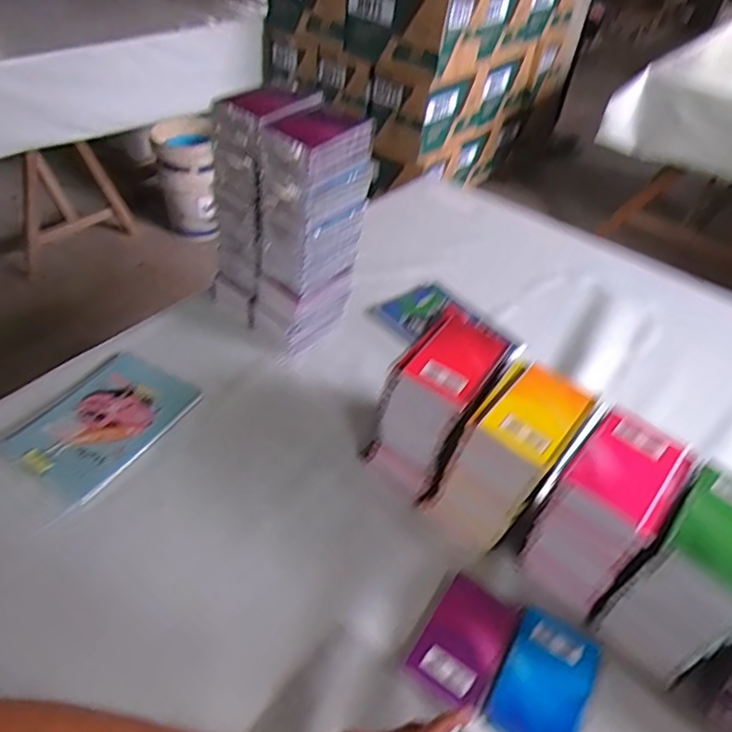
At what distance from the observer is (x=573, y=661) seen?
0.620 m

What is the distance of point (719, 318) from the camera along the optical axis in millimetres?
1118

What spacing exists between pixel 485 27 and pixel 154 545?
97.55 inches

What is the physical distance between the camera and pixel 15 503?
0.682 m

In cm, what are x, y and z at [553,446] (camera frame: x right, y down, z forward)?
(19.2, 8.3, 59.2)

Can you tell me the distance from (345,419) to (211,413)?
19.2 centimetres

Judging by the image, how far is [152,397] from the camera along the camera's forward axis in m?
0.818

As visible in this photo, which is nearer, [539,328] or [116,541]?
[116,541]

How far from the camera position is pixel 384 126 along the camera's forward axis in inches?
98.69

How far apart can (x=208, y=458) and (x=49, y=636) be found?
268mm

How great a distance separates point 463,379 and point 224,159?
1.509 feet

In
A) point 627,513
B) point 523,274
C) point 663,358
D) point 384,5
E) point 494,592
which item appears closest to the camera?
point 627,513

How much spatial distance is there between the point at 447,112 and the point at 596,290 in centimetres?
169.2

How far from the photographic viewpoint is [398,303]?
1.035 m

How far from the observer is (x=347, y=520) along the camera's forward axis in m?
0.755

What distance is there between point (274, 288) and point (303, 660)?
53.6 centimetres

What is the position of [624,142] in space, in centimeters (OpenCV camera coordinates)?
(113.8, -98.4, 254.7)

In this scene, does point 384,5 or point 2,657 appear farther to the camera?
point 384,5

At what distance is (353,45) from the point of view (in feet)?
7.983

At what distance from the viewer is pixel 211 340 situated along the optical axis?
0.959m

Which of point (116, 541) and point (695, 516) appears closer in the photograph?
point (695, 516)

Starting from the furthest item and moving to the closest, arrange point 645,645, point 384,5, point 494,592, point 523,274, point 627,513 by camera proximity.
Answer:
point 384,5
point 523,274
point 494,592
point 645,645
point 627,513

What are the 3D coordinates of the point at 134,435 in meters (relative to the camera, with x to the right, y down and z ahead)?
(-0.316, 0.095, 0.768)
